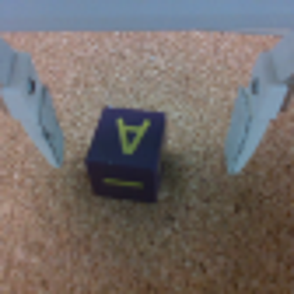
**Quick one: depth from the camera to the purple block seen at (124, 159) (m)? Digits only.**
0.169

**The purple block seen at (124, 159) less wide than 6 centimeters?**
yes

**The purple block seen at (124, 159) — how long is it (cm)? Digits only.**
4.6

